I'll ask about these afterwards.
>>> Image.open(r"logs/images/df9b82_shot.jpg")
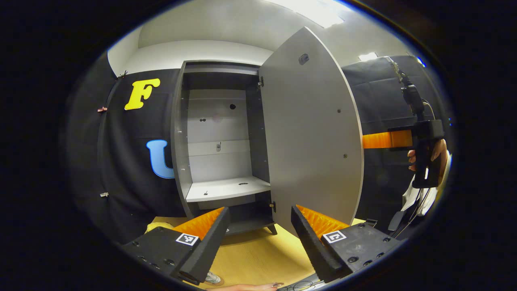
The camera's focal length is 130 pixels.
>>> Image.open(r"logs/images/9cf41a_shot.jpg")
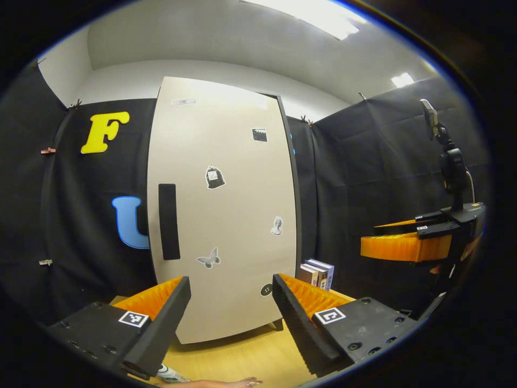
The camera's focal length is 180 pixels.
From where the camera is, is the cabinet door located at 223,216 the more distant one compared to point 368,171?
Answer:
no
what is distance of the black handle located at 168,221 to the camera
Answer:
about 31.4 centimeters
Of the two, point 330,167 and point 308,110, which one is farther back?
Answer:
point 308,110
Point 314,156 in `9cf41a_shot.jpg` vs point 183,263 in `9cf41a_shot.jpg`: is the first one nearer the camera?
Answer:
no
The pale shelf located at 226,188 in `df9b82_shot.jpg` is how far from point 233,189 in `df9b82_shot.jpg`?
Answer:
about 4.0 centimeters
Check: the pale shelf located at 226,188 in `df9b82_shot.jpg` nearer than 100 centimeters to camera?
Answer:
yes
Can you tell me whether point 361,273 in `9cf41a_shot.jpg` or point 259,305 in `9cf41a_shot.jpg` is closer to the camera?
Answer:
point 259,305 in `9cf41a_shot.jpg`
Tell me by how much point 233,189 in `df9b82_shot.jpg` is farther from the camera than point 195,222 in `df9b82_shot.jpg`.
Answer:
about 42.0 centimeters
